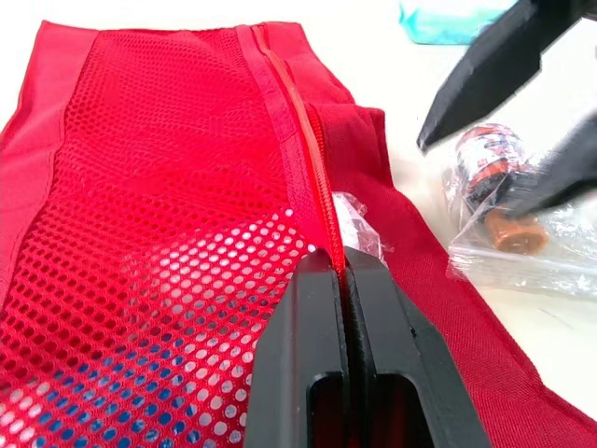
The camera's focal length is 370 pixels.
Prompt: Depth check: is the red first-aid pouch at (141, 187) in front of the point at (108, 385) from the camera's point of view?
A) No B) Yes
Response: A

